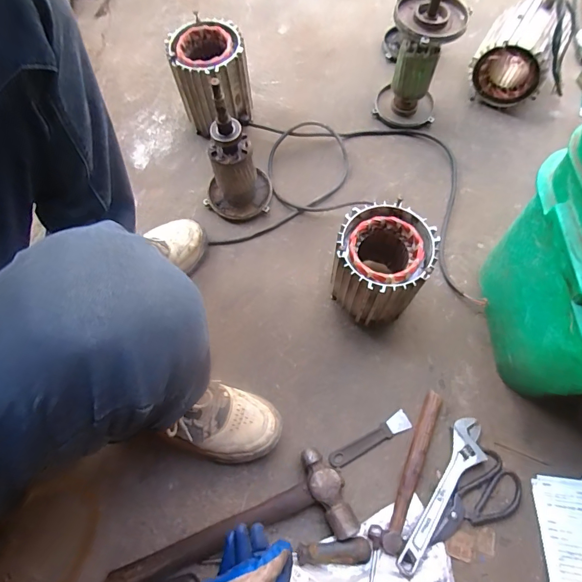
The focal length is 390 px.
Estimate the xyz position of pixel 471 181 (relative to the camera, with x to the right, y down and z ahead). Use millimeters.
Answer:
(376, -228, 813)

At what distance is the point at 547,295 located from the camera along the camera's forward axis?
20.22 inches

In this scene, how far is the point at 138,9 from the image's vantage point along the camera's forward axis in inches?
41.59

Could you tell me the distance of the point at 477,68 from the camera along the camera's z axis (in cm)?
82.7

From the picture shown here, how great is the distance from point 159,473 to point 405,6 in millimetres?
925

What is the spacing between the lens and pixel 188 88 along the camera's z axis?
2.490ft

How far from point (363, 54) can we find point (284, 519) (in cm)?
101.3

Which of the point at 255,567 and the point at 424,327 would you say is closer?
the point at 255,567

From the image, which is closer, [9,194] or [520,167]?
[9,194]

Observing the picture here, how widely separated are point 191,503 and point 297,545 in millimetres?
173

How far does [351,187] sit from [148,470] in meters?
0.652

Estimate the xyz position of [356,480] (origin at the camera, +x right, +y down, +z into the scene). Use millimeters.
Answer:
(104, 299, 614)

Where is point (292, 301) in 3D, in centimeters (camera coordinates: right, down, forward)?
(0.2, 1.9, 72.8)

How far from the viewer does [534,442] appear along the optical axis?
24.71 inches

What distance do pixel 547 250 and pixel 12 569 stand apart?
877mm

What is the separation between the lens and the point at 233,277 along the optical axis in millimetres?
752

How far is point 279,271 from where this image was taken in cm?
74.7

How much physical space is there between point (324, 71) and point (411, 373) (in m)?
0.742

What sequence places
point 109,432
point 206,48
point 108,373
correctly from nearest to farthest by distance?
point 108,373, point 109,432, point 206,48

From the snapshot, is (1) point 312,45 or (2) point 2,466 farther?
(1) point 312,45

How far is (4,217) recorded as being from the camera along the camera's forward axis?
429mm

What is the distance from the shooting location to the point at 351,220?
1.932ft

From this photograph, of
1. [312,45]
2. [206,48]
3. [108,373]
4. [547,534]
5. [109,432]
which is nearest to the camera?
[108,373]
